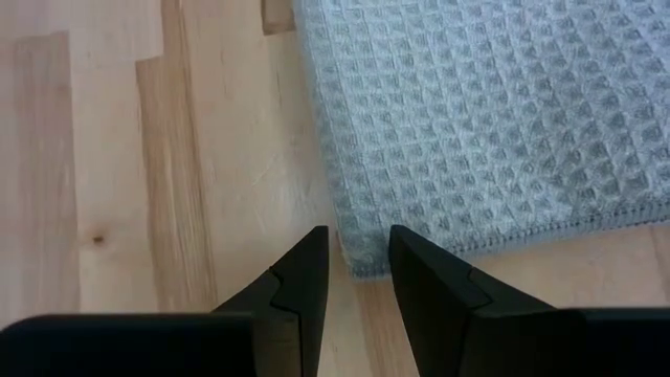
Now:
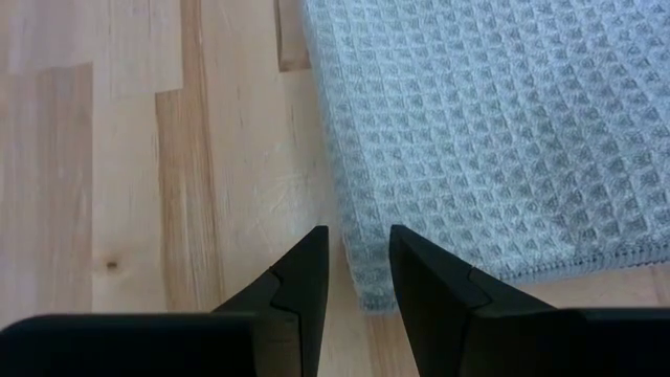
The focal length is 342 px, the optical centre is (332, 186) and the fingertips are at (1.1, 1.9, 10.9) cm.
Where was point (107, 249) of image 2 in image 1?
[92, 223]
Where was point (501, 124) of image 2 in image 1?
[497, 82]
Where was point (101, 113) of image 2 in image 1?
[80, 83]
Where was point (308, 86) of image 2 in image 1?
[293, 49]
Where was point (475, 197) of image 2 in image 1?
[469, 160]
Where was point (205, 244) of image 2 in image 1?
[192, 216]
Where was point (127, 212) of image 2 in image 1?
[111, 184]
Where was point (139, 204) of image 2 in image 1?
[123, 176]
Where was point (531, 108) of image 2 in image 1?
[528, 65]
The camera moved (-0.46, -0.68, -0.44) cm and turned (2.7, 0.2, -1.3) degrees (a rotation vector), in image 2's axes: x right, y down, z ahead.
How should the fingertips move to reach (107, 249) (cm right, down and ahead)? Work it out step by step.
Same point in image 1: (92, 223)
Lens distortion: small
Without the rotation = (92, 223) rotated by (-2.7, -0.2, 1.3) degrees = (88, 234)
Parallax in x = 88 - 107 = -19 px
Pixels from centre = 88 - 332 = -244 px
Depth = (focal length * move right - pixels from centre * move ahead) / parallax = (342 * (-0.46) - (-244) * (-0.44)) / (-19) = (-157.32 - 107.36) / (-19) = -264.68 / (-19) = 13.9 cm
Right of the camera ≈ -9.3 cm
Down from the camera ≈ 2.6 cm
Offset = (right, down, depth) - fingertips = (-9.3, 2.6, 13.9) - (1.1, 1.9, 10.9) = (-10.4, 0.7, 3.0) cm
Would closing now pinch that exact spot? no
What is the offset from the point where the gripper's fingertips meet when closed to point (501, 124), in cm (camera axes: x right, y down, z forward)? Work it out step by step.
Same point in image 1: (497, 82)
Lens distortion: small
Without the rotation = (497, 82) rotated by (-2.7, -0.2, 1.3) degrees = (496, 103)
Parallax in y = 103 - 124 = -21 px
Pixels from centre = 103 - 186 = -83 px
Depth = (focal length * move down - pixels from centre * move ahead) / parallax = (342 * (-0.68) - (-83) * (-0.44)) / (-21) = (-232.56 - 36.52) / (-21) = -269.08 / (-21) = 12.8 cm
Right of the camera = (x - centre x) * depth / focal length = (501 - 332) * 12.8 / 342 = 6.3 cm
Down from the camera = (y - centre y) * depth / focal length = (124 - 186) * 12.8 / 342 = -2.3 cm
Offset = (right, down, depth) - fingertips = (6.3, -2.3, 12.8) - (1.1, 1.9, 10.9) = (5.2, -4.2, 1.9) cm
Would closing now pinch that exact spot? no
